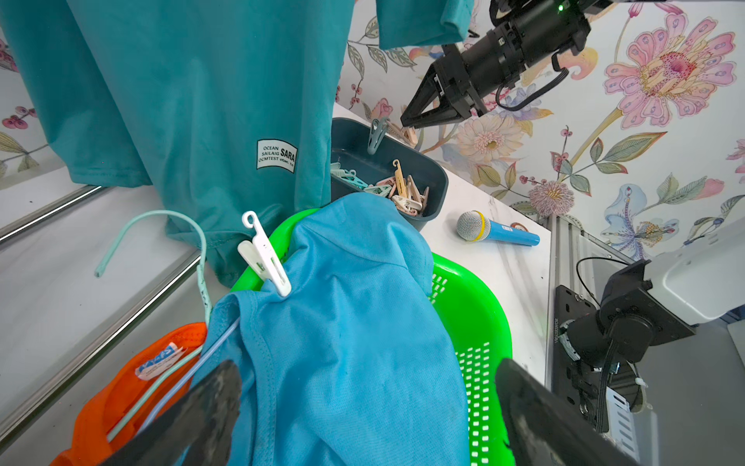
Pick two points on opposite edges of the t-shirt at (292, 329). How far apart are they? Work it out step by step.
Real size ≈ 19.9 cm
Endpoints: (208, 329), (445, 329)
Size in the image = 445 - 208 = 237 px
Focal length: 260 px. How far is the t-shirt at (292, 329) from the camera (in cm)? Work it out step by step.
Distance = focal length * real size / size in the image = 260 * 19.9 / 237 = 21.8 cm
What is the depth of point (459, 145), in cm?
63.9
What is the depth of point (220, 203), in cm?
30.0
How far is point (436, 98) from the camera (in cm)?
36.0
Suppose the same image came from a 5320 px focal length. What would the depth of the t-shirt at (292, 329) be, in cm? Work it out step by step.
Distance = focal length * real size / size in the image = 5320 * 19.9 / 237 = 446.7 cm
